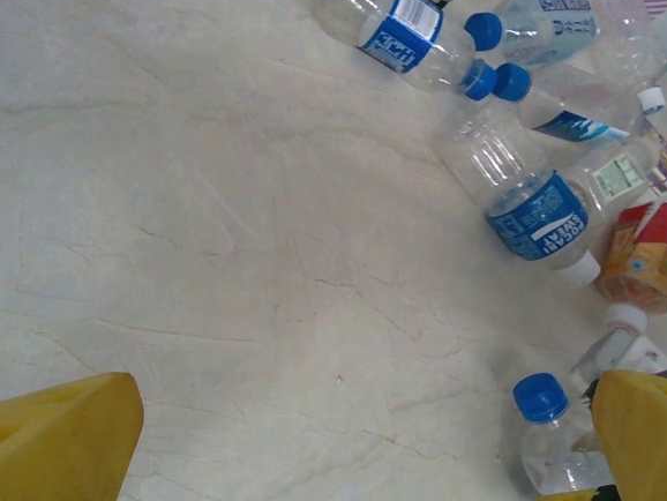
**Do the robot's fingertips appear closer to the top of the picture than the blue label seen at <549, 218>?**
nope

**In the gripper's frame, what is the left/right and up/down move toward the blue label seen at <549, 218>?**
right: 5.4 in, then down: 2.7 in

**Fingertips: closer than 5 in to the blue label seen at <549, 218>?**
nope

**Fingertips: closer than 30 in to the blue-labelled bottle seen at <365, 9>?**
yep

